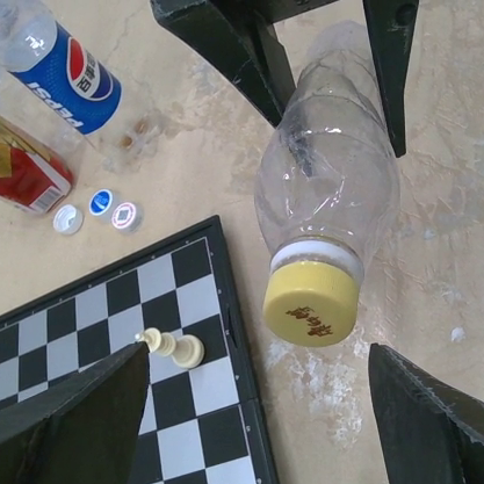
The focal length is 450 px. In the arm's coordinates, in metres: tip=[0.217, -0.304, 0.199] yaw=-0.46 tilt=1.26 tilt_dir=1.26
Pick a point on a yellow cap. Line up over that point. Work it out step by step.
Yellow cap: pixel (310, 310)
Going straight down, the gripper lands at: (379, 411)
Gap right in the image ~ 0.022 m (measured parallel to the ground, though from here the point appears left of the landing spot)
Gap up in the image ~ 0.011 m
Image right, in the arm's axes = (cos(yaw), sin(yaw)) = (cos(-0.46), sin(-0.46)) = (0.896, -0.444)
Image up, in the arm's axes = (-sin(yaw), cos(yaw)) = (0.444, 0.896)
Move = gap right * image right + gap up * image up = 0.022 * (0.896, -0.444) + 0.011 * (0.444, 0.896) = (0.025, 0.000) m
New position = tip + move = (0.217, -0.304) + (0.025, 0.000) = (0.242, -0.304) m
Length of the move = sqrt(0.025**2 + 0.000**2) = 0.025 m
Lined up before the move (within 0.02 m)? 0.025 >= 0.02, so no
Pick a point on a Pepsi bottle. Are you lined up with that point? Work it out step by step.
Pepsi bottle: pixel (21, 35)
Going straight down, the gripper lands at: (379, 411)
Gap right in the image ~ -0.209 m
Gap up in the image ~ 0.265 m
Image right, in the arm's axes = (cos(yaw), sin(yaw)) = (cos(-0.46), sin(-0.46)) = (0.896, -0.444)
Image up, in the arm's axes = (-sin(yaw), cos(yaw)) = (0.444, 0.896)
Move = gap right * image right + gap up * image up = -0.209 * (0.896, -0.444) + 0.265 * (0.444, 0.896) = (-0.070, 0.330) m
New position = tip + move = (0.217, -0.304) + (-0.070, 0.330) = (0.147, 0.026) m
Length of the move = sqrt((-0.070)**2 + 0.330**2) = 0.337 m
Lined up (within 0.02 m)? 0.337 >= 0.02, so no
